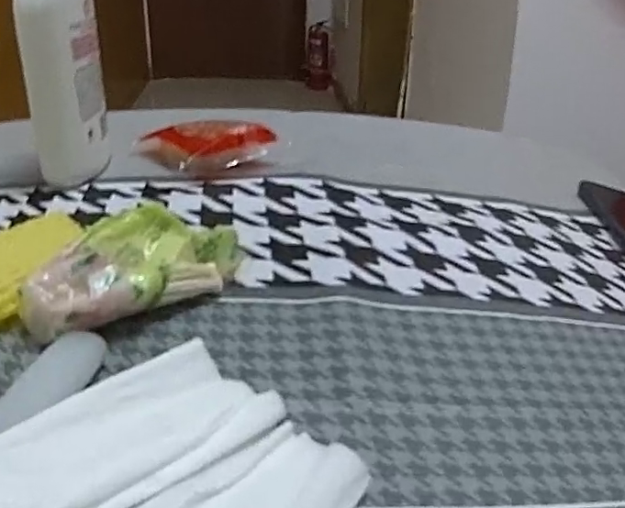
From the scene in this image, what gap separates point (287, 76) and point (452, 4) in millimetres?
2365

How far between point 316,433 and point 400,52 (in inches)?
107.43

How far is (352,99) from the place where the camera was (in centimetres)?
301.4

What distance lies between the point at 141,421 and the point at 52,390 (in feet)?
0.116

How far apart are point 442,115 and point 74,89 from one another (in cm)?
154.6

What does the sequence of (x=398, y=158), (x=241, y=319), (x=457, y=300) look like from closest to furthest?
(x=241, y=319) < (x=457, y=300) < (x=398, y=158)

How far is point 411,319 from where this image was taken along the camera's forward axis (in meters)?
0.241

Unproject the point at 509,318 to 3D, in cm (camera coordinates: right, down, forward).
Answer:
(9.3, 2.5, 25.2)

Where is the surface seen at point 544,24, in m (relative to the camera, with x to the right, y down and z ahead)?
(0.566, -0.549, 1.159)

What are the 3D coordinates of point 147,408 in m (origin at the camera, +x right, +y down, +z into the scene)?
(-0.051, 0.048, 0.164)

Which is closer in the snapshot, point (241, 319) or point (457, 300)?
point (241, 319)

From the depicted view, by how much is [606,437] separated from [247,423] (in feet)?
0.471

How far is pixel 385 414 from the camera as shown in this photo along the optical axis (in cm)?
19.0

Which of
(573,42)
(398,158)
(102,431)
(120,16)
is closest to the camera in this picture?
(102,431)

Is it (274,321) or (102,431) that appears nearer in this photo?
(102,431)

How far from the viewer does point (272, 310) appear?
9.23 inches

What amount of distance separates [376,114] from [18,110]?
1.820 metres

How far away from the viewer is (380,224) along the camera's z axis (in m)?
0.312

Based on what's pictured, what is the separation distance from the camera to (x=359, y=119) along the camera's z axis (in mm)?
480

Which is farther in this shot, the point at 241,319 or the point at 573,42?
the point at 573,42

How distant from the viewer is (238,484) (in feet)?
0.461

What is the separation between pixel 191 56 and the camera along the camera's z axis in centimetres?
363.3

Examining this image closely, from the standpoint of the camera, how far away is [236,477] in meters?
0.142
